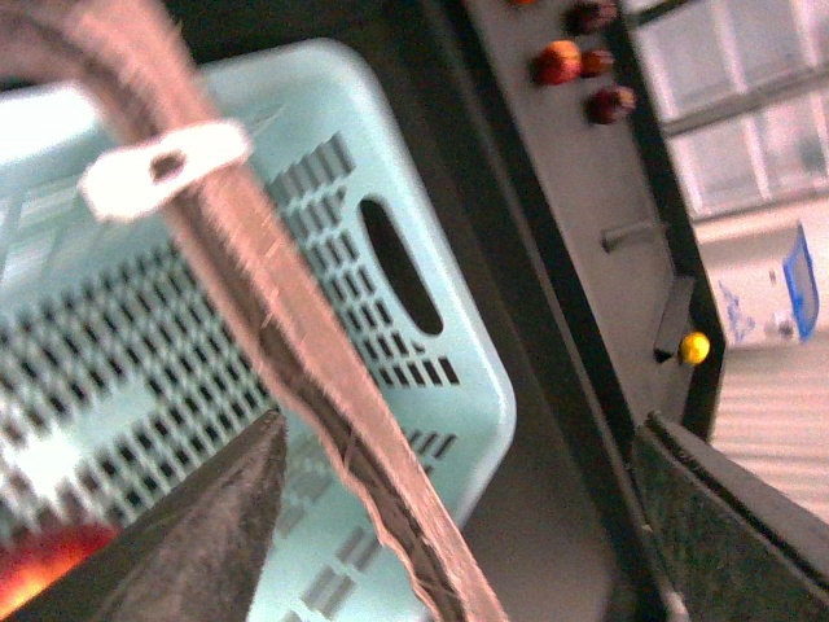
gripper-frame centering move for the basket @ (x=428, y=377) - right by 0.1 in, down by 6.9 in
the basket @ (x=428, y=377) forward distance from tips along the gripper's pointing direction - 9.9 in
